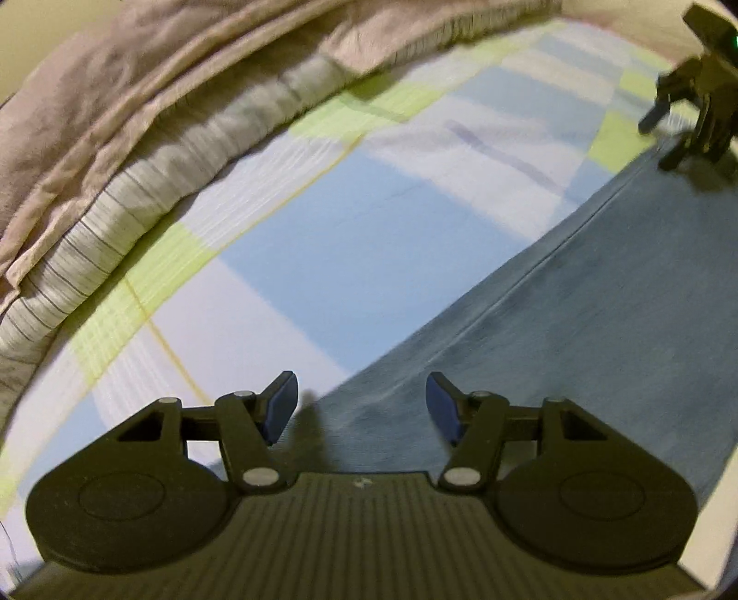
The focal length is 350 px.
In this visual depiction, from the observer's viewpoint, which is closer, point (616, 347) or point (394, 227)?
point (616, 347)

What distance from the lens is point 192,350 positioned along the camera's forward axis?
17.9 centimetres

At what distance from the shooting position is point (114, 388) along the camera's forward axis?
0.170 metres

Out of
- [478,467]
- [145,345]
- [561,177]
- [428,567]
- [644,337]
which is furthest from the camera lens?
[561,177]

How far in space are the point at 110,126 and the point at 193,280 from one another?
0.490ft

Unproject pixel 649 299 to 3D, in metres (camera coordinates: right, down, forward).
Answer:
(0.169, -0.004, 0.161)

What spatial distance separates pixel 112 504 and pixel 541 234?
9.10 inches

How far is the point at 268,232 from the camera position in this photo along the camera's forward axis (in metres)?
0.215

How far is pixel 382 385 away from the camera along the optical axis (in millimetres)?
160

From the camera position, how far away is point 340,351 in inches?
6.75

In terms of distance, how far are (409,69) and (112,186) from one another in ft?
1.026

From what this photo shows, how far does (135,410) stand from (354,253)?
0.158 m

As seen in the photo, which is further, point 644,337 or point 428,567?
point 644,337

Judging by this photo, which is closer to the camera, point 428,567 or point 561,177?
point 428,567

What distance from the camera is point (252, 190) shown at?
238 millimetres

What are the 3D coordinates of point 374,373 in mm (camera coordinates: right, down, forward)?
(3, 32, 164)

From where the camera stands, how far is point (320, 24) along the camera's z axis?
0.862 feet

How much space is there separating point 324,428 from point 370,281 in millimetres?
81

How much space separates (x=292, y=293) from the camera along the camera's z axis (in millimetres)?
191

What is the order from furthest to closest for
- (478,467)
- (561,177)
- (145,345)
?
(561,177), (145,345), (478,467)

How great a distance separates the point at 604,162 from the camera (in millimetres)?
227

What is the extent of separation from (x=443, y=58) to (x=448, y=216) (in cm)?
26.9

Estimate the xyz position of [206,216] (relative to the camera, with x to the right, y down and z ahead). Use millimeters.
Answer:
(-117, -65, 230)
